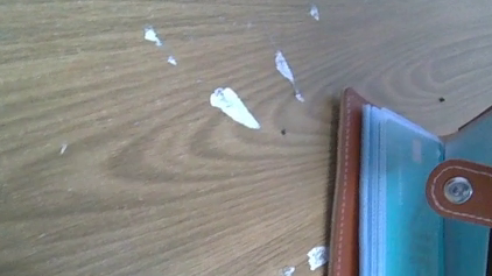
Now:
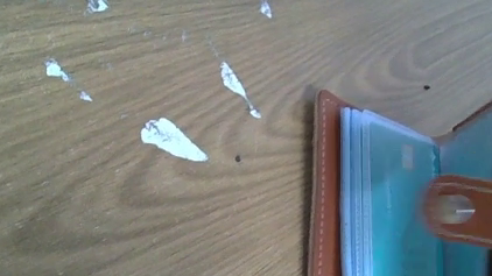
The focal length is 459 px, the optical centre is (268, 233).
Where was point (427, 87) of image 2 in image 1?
[442, 100]
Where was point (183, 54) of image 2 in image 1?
[248, 38]
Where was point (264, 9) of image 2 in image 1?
[313, 12]
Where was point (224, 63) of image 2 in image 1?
[279, 51]
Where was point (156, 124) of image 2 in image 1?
[223, 91]
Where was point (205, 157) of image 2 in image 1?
[258, 126]
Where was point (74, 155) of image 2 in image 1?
[159, 105]
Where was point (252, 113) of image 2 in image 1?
[297, 96]
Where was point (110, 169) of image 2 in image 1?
[185, 122]
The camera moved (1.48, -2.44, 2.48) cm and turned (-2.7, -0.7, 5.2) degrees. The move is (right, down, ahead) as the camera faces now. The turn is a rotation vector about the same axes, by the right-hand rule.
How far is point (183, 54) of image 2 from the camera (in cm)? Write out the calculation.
Same point in image 1: (248, 38)
Lens distortion: small
With the camera's turn undone = (248, 38) rotated by (2.7, 0.7, -5.2) degrees = (234, 15)
Shift in x = 234 − 183 = 51 px
Pixels from centre = 234 − 268 = -34 px
Depth = (focal length × move right − pixels from centre × move ahead) ÷ shift = (459 × 1.48 − (-34) × 2.48) ÷ 51 = (679.32 − (-84.32)) ÷ 51 = 763.64 ÷ 51 = 15.0 cm
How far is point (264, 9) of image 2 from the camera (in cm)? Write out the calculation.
Same point in image 1: (313, 12)
Lens distortion: small
With the camera's turn undone = (313, 12) rotated by (2.7, 0.7, -5.2) degrees = (298, -19)
Shift in x = 298 − 264 = 34 px
Pixels from centre = 298 − 268 = 30 px
Depth = (focal length × move right − pixels from centre × move ahead) ÷ shift = (459 × 1.48 − 30 × 2.48) ÷ 34 = (679.32 − 74.4) ÷ 34 = 604.92 ÷ 34 = 17.8 cm
